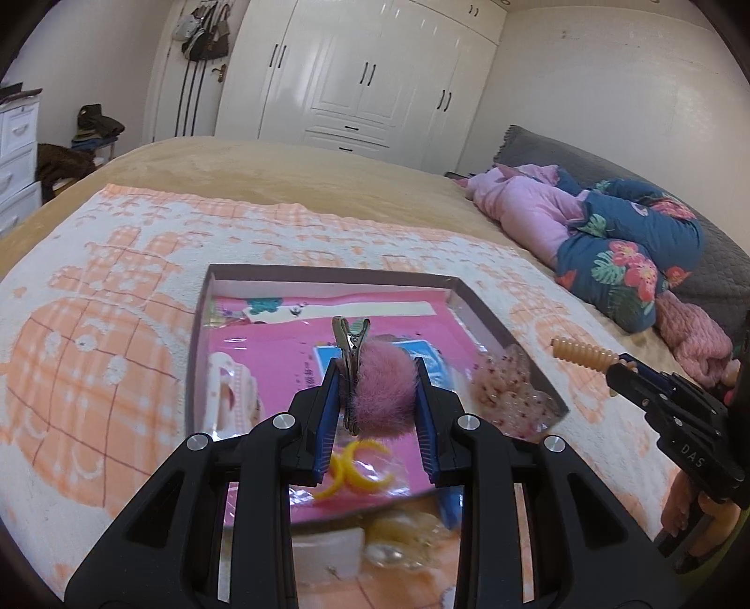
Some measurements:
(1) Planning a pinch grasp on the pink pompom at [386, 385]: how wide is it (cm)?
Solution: 2.0 cm.
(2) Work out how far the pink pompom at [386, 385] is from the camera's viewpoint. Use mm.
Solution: 97 mm.
